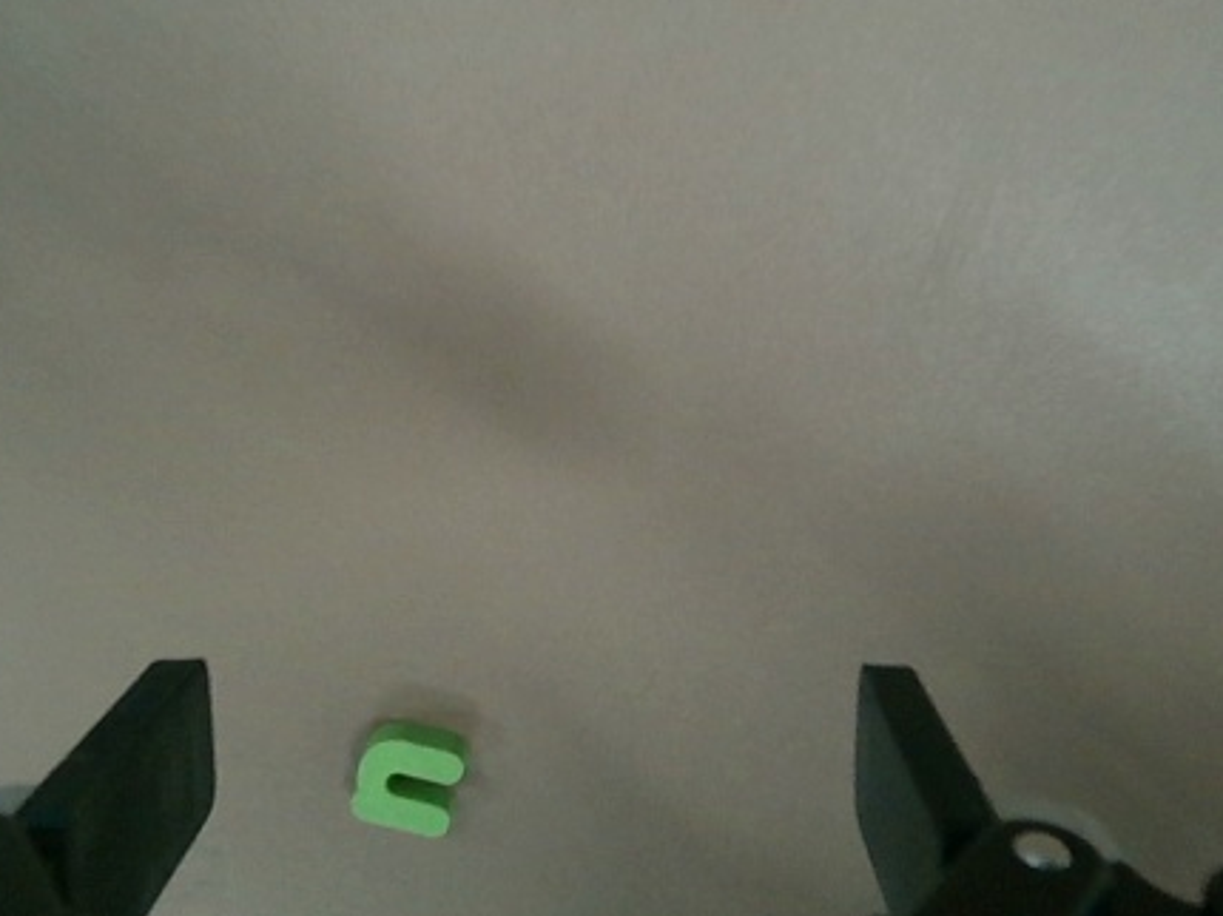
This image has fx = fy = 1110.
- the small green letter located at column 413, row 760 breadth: 0.023 m.
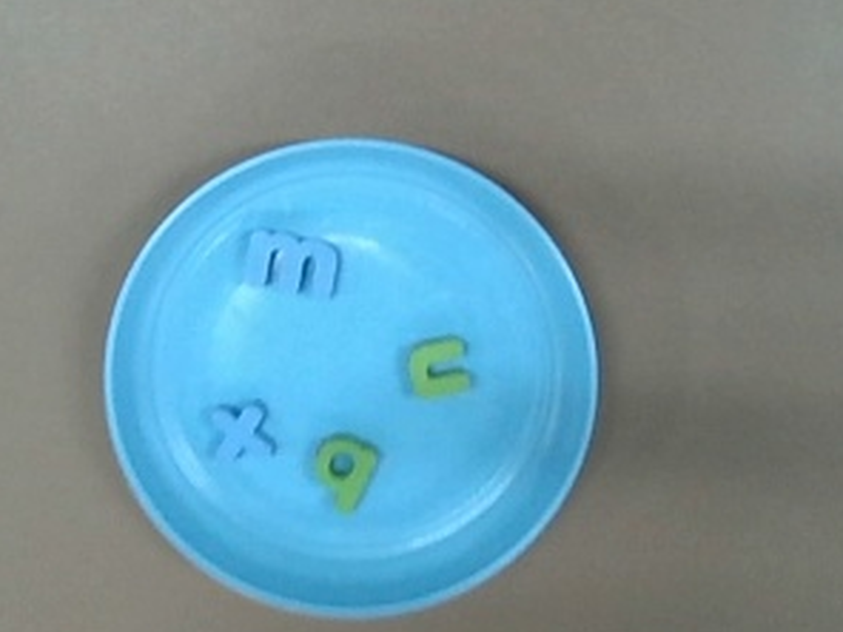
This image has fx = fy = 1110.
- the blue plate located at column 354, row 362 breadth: 0.199 m.
